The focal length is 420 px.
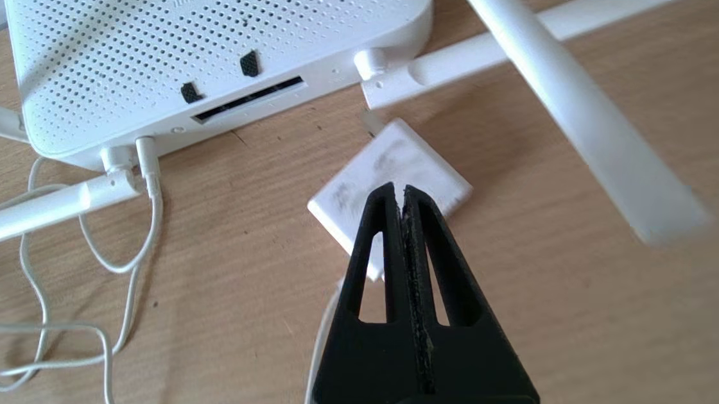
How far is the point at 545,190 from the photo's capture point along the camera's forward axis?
216mm

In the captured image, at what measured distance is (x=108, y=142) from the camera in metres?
0.223

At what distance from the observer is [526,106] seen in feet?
0.742

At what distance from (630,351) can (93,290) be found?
29.7cm

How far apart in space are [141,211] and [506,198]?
213 mm

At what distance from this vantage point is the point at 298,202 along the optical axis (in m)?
0.236

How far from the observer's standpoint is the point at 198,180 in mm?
248

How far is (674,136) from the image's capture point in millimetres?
211

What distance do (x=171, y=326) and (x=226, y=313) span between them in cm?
3.6

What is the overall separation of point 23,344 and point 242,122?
0.639 ft

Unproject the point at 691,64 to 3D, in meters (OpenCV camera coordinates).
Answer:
(0.176, -0.073, 0.218)

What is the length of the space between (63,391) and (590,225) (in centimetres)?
31.2

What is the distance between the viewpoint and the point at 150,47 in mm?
222

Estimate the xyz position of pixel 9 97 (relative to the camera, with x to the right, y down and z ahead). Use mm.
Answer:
(-232, -69, 277)

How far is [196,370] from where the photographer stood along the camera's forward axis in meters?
0.229

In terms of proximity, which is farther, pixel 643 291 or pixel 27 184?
pixel 27 184

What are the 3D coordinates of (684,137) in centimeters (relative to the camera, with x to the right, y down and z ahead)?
(16.7, -3.3, 21.1)

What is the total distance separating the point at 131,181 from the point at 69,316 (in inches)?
4.20

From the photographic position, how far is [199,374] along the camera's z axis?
229 mm
